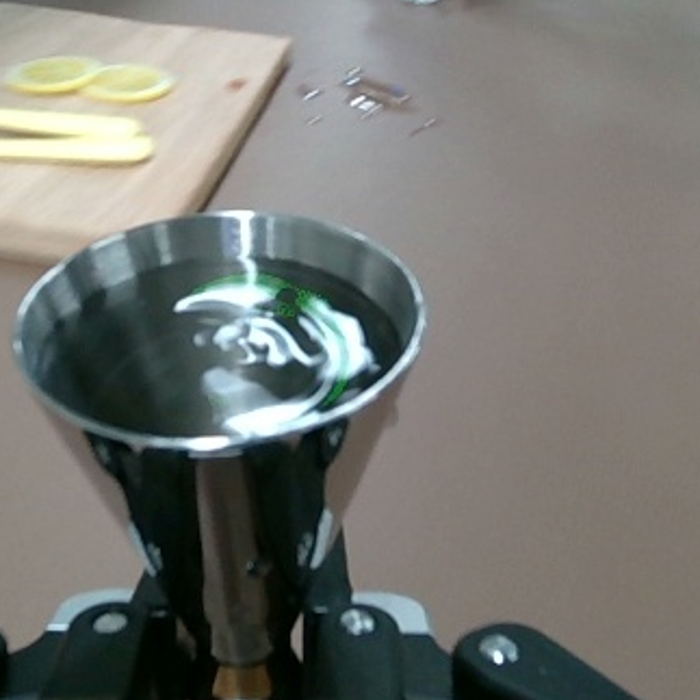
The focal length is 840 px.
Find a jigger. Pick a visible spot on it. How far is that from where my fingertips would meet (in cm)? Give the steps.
Where the fingertips would meet: at (254, 557), depth: about 16.4 cm
Jigger: at (215, 360), depth: about 11.6 cm
Ahead = object depth - fingertip depth = 11.6 - 16.4 = -4.8 cm
Right of the fingertips: about -0.2 cm
Down from the fingertips: about -4.6 cm
Distance = sqrt(ahead^2 + right^2 + down^2) = sqrt((-4.8)^2 + (-0.2)^2 + (-4.6)^2) = 6.7 cm
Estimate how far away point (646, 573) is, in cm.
25.6
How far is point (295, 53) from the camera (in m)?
0.682
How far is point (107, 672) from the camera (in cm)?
10.2
